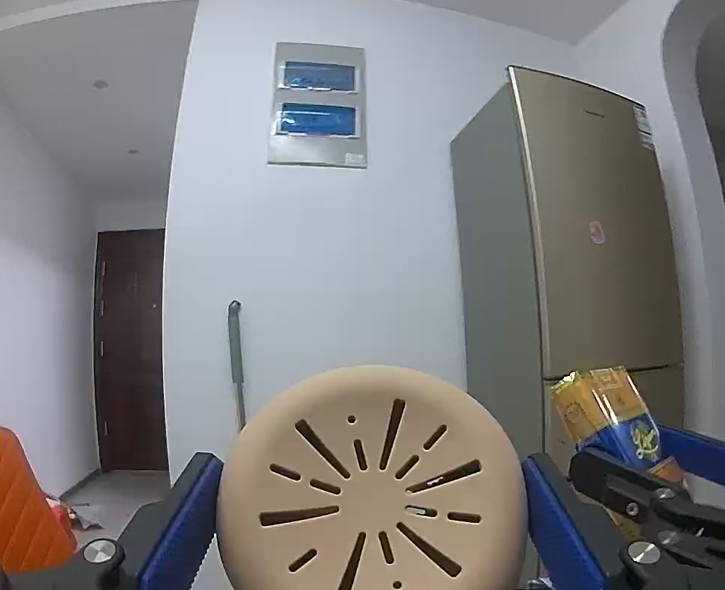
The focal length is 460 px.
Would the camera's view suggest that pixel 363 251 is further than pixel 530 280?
Yes

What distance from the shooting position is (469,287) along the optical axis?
56.16 inches

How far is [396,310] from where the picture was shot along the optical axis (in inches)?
57.00

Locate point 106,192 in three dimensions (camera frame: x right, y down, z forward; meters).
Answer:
(-2.251, -0.951, 3.536)

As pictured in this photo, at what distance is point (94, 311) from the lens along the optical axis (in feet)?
11.751

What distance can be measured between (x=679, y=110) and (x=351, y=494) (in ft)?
6.173

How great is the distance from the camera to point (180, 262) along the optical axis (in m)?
1.323

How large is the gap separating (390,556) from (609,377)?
0.468 ft

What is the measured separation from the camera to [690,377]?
4.203 feet

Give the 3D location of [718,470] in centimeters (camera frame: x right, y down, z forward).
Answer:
(15.8, 7.3, 14.6)

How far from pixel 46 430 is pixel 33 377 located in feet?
1.278

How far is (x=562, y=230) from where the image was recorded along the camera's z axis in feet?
3.402

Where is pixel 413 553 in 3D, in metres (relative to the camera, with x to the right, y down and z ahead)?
(0.011, 0.057, 0.089)

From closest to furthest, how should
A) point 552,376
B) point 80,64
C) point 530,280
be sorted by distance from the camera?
point 552,376 → point 530,280 → point 80,64

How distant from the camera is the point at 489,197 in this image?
1.265 m

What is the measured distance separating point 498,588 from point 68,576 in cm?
9.0

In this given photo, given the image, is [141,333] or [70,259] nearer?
[70,259]

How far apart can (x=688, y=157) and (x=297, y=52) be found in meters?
1.470

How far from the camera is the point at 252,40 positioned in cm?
147.3

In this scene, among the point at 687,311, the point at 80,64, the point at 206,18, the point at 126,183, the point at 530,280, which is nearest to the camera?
the point at 530,280

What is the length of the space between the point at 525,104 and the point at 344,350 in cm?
88.5

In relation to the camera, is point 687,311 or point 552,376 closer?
point 552,376

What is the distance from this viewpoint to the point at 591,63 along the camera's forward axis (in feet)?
5.718
